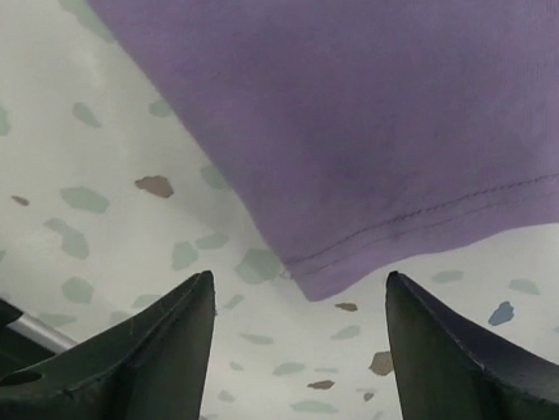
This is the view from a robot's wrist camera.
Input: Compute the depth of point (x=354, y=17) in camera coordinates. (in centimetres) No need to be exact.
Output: about 12 centimetres
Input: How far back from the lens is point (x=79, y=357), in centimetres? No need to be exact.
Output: about 8 centimetres
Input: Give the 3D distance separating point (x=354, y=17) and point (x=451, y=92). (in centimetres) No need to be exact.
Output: about 3 centimetres
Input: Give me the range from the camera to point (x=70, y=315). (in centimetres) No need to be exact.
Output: about 20 centimetres
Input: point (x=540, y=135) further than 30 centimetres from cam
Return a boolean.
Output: false
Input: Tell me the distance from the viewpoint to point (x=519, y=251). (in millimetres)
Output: about 168 millimetres
